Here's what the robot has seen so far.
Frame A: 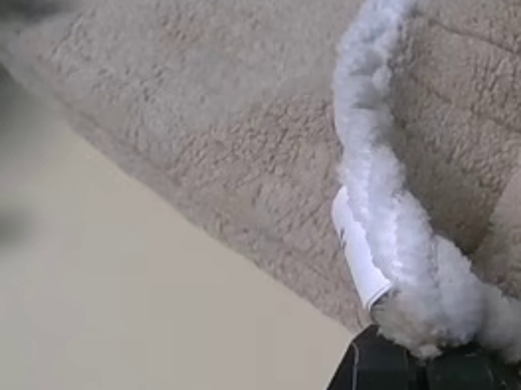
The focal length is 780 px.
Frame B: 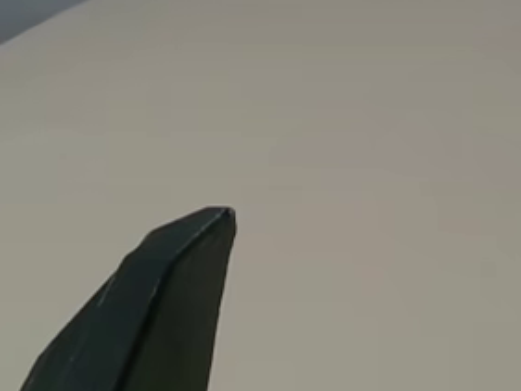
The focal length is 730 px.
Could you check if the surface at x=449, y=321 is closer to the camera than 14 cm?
Nope
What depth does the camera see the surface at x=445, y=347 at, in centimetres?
About 31.0 cm.
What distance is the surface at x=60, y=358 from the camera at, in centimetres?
Maybe 8.9 cm.
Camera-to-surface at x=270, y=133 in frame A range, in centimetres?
19.1 cm from the camera.
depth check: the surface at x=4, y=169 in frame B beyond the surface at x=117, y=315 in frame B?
Yep
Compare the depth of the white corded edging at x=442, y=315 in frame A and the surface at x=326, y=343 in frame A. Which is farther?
Probably the surface at x=326, y=343 in frame A.
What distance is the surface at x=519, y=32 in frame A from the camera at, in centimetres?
It's about 16.1 cm away.
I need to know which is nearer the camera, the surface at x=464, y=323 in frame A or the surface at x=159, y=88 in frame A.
It looks like the surface at x=464, y=323 in frame A is nearer.
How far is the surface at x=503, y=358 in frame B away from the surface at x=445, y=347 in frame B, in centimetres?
Somewhere around 2.5 cm.
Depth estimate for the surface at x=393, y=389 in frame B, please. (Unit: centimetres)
Somewhere near 29.7 cm.
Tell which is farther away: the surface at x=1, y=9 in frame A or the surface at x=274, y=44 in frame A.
The surface at x=1, y=9 in frame A, it's more distant.
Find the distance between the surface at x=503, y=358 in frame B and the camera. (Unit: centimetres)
It's roughly 29.6 cm from the lens.
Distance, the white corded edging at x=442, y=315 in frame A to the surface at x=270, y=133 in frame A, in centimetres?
Looks like 8.9 cm.
